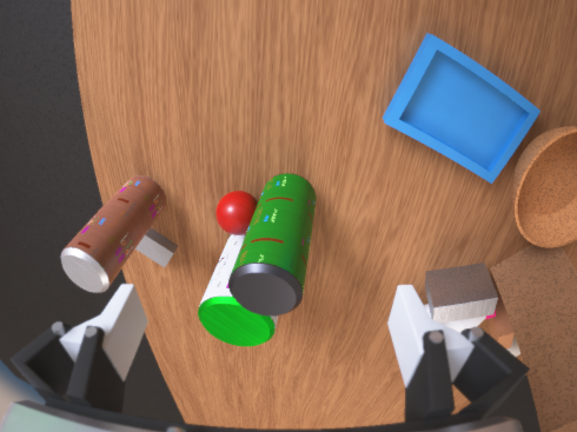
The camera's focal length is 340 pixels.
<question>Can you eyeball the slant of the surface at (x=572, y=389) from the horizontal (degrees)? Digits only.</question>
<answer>90</answer>
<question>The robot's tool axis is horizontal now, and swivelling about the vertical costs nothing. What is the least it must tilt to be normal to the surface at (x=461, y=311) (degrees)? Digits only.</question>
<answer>90</answer>
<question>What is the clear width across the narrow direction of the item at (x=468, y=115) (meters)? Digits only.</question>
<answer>0.067</answer>
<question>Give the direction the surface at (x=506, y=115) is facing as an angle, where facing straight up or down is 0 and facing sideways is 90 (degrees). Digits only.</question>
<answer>0</answer>
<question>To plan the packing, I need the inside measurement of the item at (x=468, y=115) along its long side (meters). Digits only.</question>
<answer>0.103</answer>
